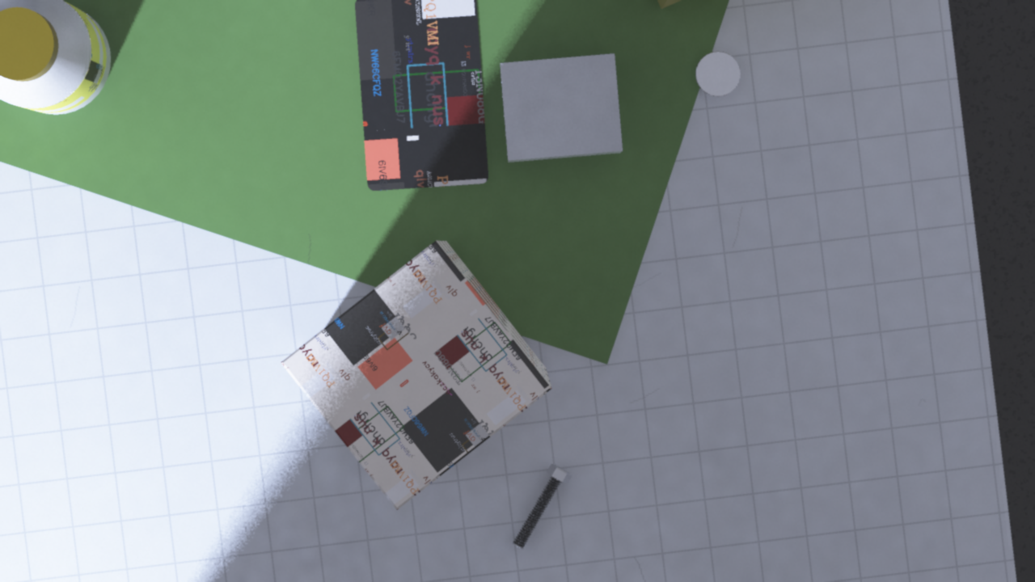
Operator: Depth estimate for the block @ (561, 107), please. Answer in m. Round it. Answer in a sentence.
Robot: The block @ (561, 107) is at a depth of 1.3 metres.
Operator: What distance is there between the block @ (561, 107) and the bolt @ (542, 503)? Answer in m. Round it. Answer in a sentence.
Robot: The block @ (561, 107) and the bolt @ (542, 503) sit about 0.2 metres from each other.
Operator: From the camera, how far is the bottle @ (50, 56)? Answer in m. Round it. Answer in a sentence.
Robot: The range from the camera to the bottle @ (50, 56) is 1.2 metres.
